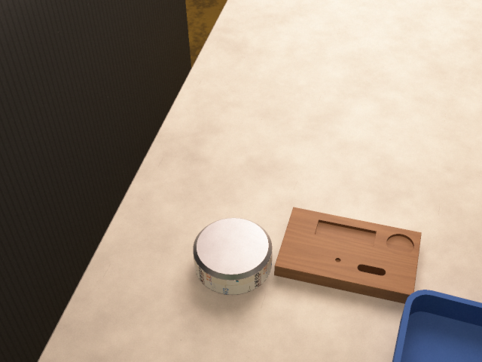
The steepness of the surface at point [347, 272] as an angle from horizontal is 0 degrees.
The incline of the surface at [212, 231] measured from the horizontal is 0 degrees.
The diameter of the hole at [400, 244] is 3.1 centimetres.
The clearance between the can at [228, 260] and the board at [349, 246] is 0.5 centimetres.
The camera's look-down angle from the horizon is 46 degrees.
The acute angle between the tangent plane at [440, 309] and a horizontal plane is 90 degrees.
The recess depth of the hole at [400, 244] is 0.4 centimetres.
